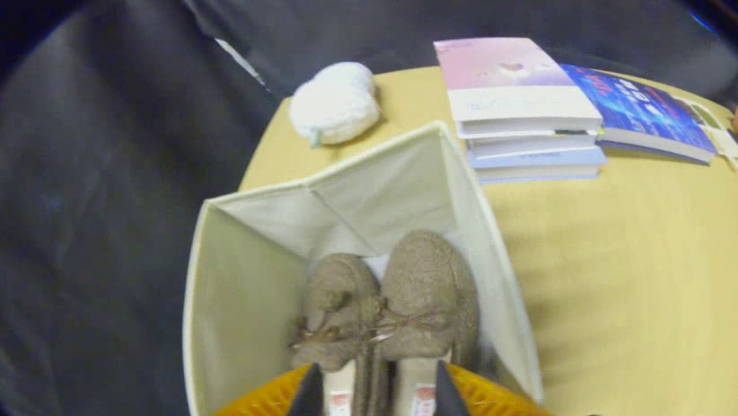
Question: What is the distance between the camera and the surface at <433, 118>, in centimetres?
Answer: 44.3 cm.

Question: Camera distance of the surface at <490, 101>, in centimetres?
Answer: 28.2 cm.

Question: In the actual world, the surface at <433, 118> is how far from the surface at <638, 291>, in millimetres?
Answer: 395 mm.

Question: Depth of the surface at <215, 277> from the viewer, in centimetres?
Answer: 20.9 cm.

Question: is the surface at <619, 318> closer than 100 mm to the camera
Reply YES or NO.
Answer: NO.

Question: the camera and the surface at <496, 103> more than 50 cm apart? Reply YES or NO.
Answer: NO.

